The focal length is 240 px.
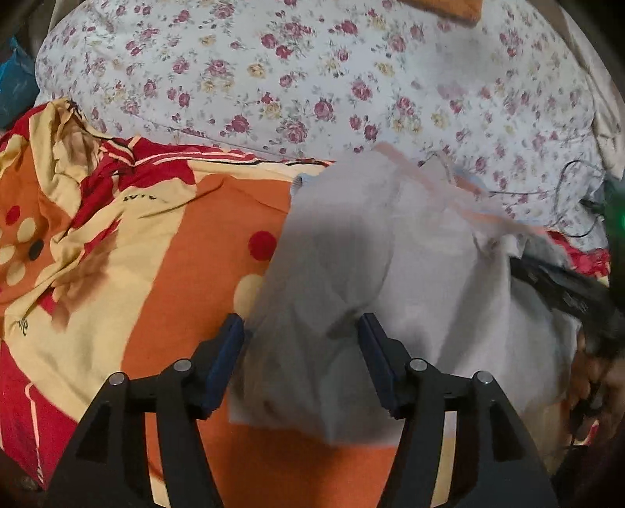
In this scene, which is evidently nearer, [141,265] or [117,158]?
[141,265]

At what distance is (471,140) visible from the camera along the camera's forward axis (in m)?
0.267

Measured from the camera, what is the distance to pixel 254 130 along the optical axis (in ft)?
0.918

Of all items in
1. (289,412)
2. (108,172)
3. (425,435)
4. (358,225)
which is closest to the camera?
(425,435)

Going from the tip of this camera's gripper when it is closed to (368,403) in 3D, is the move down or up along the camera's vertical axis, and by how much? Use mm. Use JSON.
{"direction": "down", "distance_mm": 41}

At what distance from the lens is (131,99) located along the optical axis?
240 millimetres

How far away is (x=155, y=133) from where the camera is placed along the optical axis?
0.900 ft

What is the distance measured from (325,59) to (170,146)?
24.7cm

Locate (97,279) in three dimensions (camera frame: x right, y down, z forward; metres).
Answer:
(-0.176, 0.021, 0.152)

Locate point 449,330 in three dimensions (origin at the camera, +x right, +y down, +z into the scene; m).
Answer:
(0.093, 0.047, 0.125)

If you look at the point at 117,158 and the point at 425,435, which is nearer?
the point at 425,435

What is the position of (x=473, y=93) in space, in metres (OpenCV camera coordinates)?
(0.278, -0.263, 0.246)

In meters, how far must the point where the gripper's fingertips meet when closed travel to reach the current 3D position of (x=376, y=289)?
0.046

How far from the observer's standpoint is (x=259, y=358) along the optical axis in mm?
112

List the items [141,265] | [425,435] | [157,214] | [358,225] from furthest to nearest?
1. [157,214]
2. [141,265]
3. [358,225]
4. [425,435]

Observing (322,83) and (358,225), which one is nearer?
(358,225)

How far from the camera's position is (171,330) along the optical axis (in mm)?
151

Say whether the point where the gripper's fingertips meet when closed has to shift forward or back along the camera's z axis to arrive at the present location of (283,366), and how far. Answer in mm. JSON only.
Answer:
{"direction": "back", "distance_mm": 22}

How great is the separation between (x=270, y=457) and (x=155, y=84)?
442 mm

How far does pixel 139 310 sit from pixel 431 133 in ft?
1.281

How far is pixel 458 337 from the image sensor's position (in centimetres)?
12.1

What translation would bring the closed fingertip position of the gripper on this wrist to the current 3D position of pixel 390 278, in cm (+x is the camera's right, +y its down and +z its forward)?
(5.3, -2.2, 0.6)

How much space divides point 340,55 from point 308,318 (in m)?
0.321

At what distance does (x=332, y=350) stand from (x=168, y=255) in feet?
0.522

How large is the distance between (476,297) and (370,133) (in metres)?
0.239

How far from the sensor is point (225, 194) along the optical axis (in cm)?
24.7

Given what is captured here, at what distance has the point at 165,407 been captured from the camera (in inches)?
2.02
